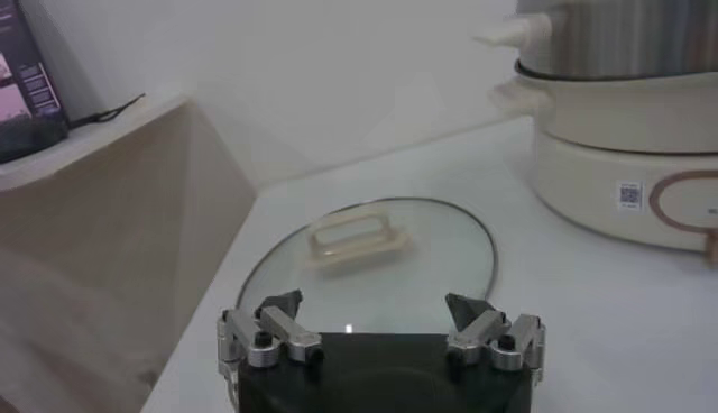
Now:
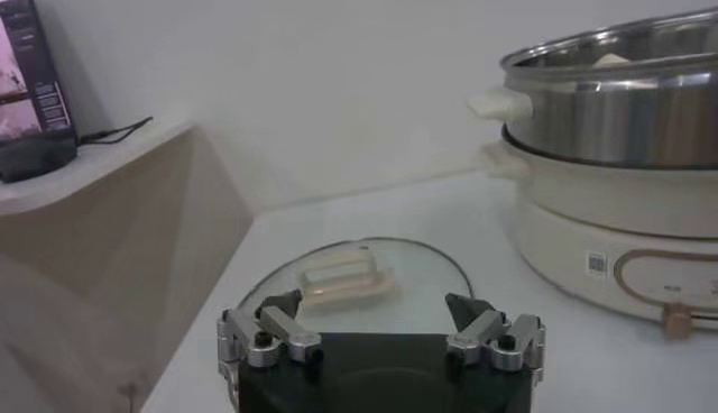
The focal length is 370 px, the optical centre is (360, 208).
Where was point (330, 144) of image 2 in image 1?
[330, 109]
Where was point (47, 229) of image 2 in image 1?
[51, 221]
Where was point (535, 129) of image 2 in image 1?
[555, 51]
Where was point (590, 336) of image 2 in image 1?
[625, 273]
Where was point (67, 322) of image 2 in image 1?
[81, 314]
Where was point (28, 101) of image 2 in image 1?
[14, 86]
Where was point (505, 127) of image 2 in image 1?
[519, 62]
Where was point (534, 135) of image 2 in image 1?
[554, 58]
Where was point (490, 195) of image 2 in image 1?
[502, 148]
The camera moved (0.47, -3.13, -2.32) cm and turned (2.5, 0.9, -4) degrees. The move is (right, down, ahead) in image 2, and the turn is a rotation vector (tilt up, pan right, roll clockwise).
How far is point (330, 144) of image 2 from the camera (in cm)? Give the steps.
Same point in image 1: (330, 109)
Lens distortion: small
Corrected for the turn = (330, 109) rotated by (-2.5, -0.9, 4) degrees = (331, 124)
Disparity in y = 124 - 144 = -20 px
Pixels from centre = 124 - 208 = -84 px
Depth = (focal length * move down - pixels from centre * move ahead) / disparity = (370 * (-3.13) - (-84) * (-2.32)) / (-20) = (-1158.1 - 194.88) / (-20) = -1352.98 / (-20) = 67.6 cm
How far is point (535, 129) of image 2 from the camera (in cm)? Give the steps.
Same point in image 1: (555, 51)
Lens distortion: small
Corrected for the turn = (555, 51) rotated by (-2.5, -0.9, 4) degrees = (554, 84)
Disparity in y = 84 - 129 = -45 px
Pixels from centre = 84 - 208 = -124 px
Depth = (focal length * move down - pixels from centre * move ahead) / disparity = (370 * (-3.13) - (-124) * (-2.32)) / (-45) = (-1158.1 - 287.68) / (-45) = -1445.78 / (-45) = 32.1 cm
